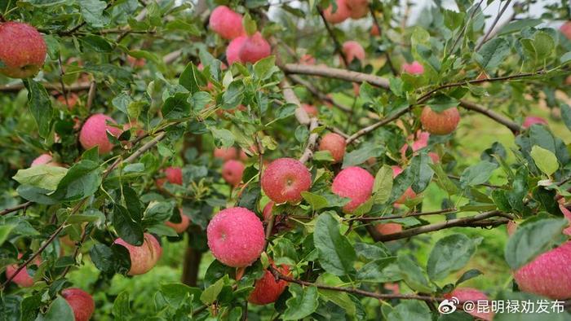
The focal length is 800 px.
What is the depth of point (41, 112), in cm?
116.8
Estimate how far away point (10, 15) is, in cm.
111.1
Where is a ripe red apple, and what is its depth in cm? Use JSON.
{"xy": [236, 237], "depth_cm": 102.2}
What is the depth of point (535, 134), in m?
1.133
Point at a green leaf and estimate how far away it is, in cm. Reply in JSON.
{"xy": [533, 240], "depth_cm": 79.4}
